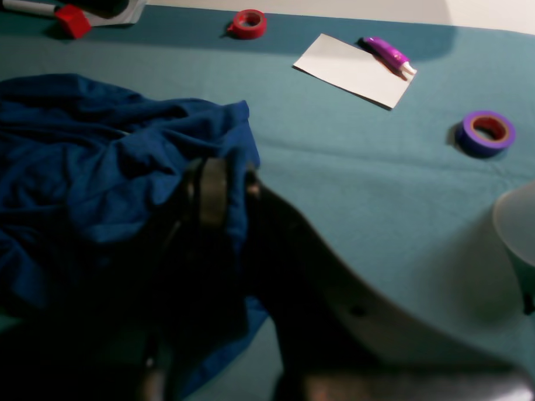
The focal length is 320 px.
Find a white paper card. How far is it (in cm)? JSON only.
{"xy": [355, 69], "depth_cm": 40.4}
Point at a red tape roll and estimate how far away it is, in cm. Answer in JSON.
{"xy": [247, 23], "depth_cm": 45.5}
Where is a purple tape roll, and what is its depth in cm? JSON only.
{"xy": [486, 133], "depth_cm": 34.3}
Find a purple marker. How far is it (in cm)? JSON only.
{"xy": [388, 53], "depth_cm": 40.1}
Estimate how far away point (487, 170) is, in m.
0.328
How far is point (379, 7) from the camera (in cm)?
45.9
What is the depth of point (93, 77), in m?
0.421
